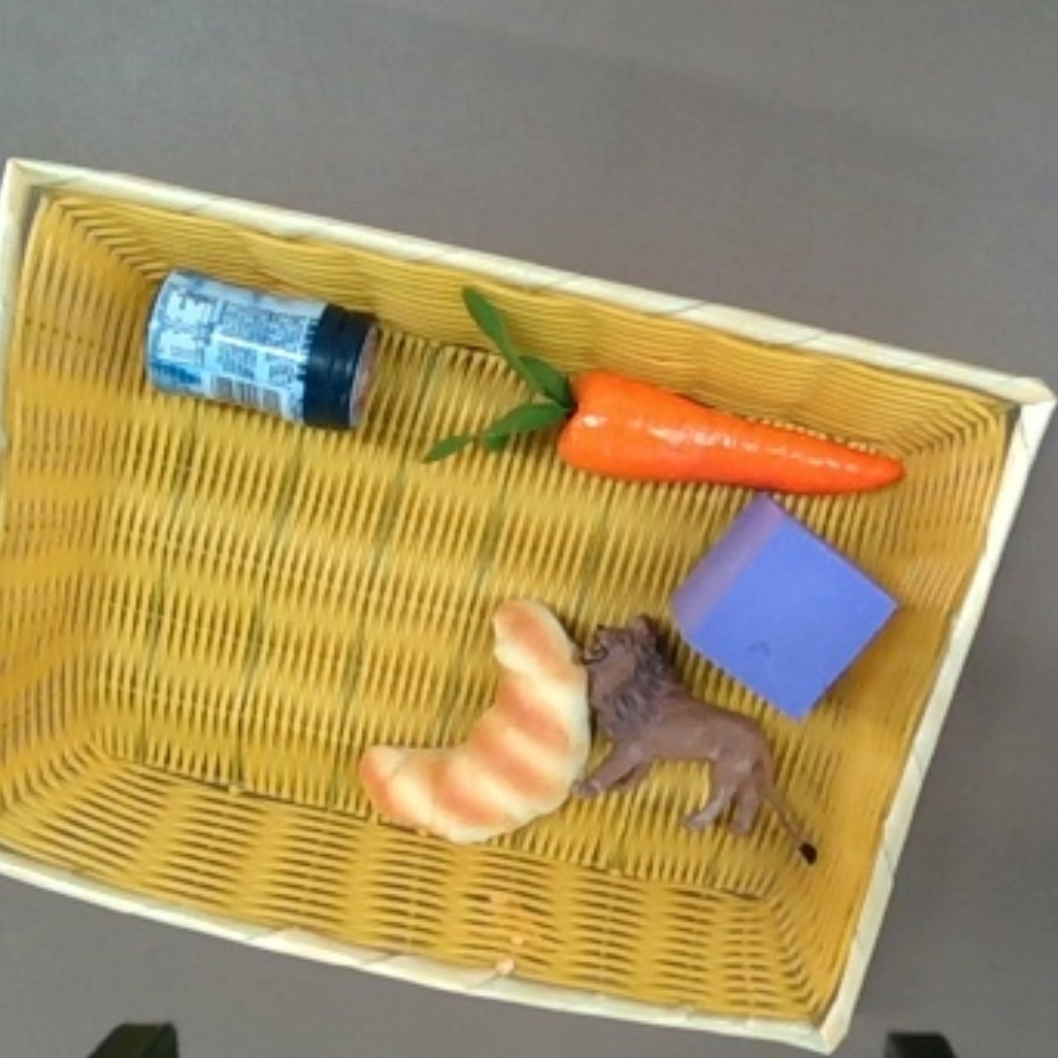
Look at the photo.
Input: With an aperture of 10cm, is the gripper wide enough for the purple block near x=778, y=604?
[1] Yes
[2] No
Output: [1] Yes
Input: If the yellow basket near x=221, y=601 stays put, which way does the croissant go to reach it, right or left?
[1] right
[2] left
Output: [2] left
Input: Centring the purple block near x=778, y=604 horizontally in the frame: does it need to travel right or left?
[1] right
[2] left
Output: [2] left
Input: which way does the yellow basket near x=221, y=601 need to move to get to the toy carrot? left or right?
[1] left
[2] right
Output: [2] right
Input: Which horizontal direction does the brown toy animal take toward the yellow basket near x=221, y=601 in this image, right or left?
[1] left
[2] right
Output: [1] left
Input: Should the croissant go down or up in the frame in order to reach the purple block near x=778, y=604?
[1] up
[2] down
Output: [1] up
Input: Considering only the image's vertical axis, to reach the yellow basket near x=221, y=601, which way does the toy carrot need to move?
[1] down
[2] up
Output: [1] down
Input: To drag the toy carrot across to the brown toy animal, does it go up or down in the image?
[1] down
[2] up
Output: [1] down
